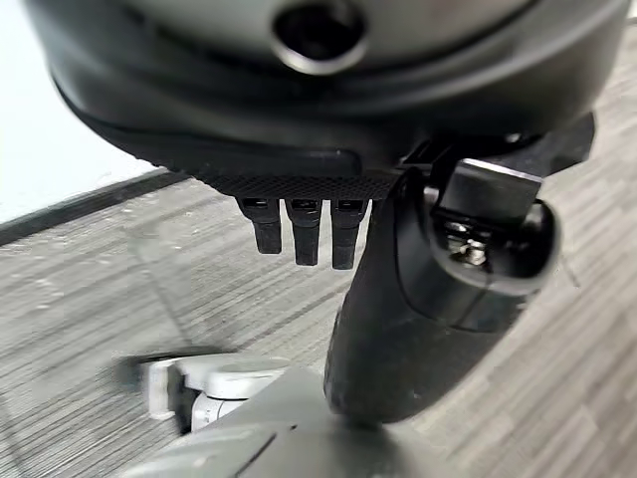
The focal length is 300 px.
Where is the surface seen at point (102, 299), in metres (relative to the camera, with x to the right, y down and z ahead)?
(-0.388, 0.080, 0.507)

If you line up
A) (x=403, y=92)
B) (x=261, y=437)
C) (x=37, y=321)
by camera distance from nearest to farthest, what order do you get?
(x=403, y=92) < (x=261, y=437) < (x=37, y=321)

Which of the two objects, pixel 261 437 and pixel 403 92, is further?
pixel 261 437

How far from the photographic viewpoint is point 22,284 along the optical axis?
0.48 meters

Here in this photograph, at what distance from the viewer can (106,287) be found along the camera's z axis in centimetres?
51.2

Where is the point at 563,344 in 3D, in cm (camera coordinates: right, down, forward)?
(60.8, 24.2, 79.2)

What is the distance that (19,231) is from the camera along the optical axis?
47.9 centimetres

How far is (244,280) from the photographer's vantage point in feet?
1.92

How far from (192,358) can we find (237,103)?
55.1cm

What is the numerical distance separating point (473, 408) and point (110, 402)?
705 millimetres

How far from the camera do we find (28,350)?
47.0 cm

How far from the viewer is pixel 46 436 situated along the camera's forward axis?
1.511ft

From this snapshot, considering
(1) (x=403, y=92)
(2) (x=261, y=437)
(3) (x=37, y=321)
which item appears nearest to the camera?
(1) (x=403, y=92)

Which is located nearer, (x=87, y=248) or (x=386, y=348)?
(x=386, y=348)

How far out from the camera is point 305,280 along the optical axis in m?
0.62

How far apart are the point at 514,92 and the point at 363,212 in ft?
0.28

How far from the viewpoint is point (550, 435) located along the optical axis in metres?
0.72

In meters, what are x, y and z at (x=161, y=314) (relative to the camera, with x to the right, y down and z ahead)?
(-0.299, 0.109, 0.528)

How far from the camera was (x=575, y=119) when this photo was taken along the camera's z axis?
0.05 meters

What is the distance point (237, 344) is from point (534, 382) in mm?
711

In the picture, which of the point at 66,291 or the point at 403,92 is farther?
the point at 66,291

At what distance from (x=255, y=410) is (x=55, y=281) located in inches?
19.76

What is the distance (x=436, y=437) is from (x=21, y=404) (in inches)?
29.08
